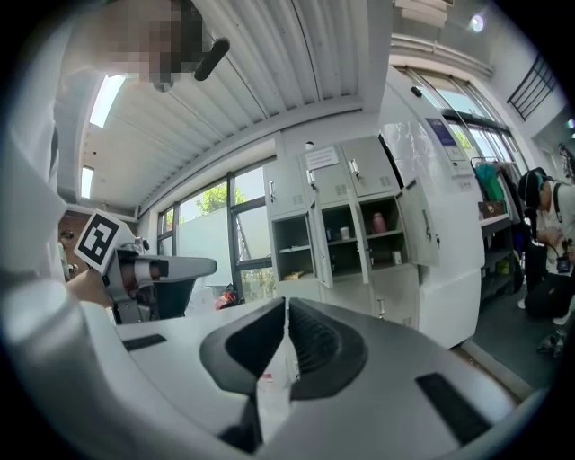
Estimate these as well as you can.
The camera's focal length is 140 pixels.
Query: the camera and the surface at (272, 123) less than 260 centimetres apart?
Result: yes
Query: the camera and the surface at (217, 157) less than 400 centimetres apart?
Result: yes
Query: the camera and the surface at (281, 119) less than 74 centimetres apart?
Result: no
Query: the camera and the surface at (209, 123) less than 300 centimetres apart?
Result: yes
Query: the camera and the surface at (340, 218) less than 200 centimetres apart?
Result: yes
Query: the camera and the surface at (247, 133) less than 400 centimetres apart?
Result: yes
